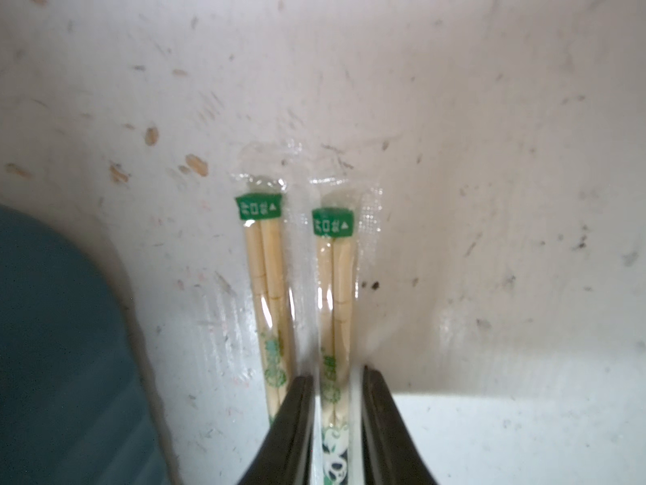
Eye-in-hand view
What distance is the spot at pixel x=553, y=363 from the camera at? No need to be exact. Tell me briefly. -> Estimated at 0.09 m.
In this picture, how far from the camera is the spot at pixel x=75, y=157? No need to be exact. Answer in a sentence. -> I'd estimate 0.08 m.
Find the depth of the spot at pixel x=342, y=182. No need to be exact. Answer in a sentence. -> It's roughly 0.07 m from the lens.
